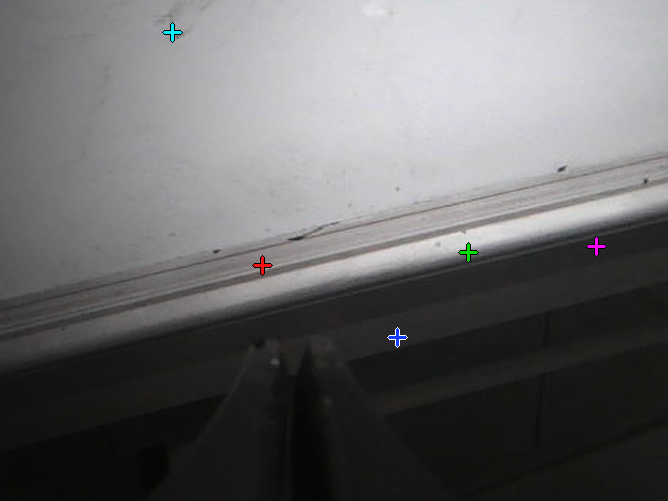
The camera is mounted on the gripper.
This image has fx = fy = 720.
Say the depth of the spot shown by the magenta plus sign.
The photo places the spot shown by the magenta plus sign at a depth of 9.1 inches.
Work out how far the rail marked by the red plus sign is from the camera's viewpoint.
The rail marked by the red plus sign appears at a camera distance of 8.2 inches.
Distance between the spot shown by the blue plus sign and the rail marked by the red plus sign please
The vector from the spot shown by the blue plus sign to the rail marked by the red plus sign has a length of 2.1 inches.
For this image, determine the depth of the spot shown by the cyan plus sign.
The depth of the spot shown by the cyan plus sign is 8.3 inches.
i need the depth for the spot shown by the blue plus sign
The distance between the camera and the spot shown by the blue plus sign comes out to 9.2 inches.
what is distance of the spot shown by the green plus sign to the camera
Seen from the camera, the spot shown by the green plus sign lies at a depth of 8.5 inches.
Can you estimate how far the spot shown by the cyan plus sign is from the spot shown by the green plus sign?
The distance from the spot shown by the green plus sign to the spot shown by the cyan plus sign is 4.3 inches.
